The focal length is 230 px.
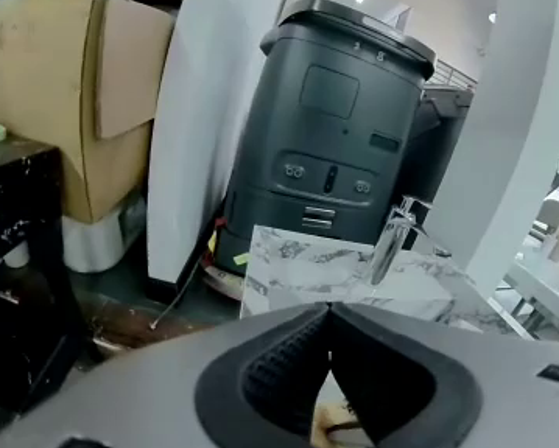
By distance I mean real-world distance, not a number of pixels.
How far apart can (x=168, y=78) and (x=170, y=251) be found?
0.491m

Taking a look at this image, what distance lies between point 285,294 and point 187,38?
60.0cm

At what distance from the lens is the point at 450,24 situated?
2.356 meters

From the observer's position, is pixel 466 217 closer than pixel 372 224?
Yes

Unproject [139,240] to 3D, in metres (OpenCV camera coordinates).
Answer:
(-0.658, 0.089, 1.073)

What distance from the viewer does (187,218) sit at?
2.587ft

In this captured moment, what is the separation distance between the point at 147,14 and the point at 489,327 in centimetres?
88.8

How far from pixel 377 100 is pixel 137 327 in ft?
3.364

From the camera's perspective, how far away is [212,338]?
0.084m

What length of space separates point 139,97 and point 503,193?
2.864ft

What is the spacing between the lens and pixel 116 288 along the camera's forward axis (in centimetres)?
80.9

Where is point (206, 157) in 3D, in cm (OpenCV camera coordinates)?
(-26.6, -23.0, 82.2)

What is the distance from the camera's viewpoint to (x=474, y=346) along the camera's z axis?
5.7 centimetres

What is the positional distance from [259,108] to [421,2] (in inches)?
166.31

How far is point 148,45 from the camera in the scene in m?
0.402

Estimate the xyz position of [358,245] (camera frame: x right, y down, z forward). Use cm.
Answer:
(15.0, 4.3, 43.5)

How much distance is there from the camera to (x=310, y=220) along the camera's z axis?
75.1 centimetres

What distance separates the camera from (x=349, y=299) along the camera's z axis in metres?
0.366

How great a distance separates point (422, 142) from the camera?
0.888 m

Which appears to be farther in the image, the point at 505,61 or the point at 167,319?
the point at 167,319

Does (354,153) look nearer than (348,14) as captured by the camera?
No
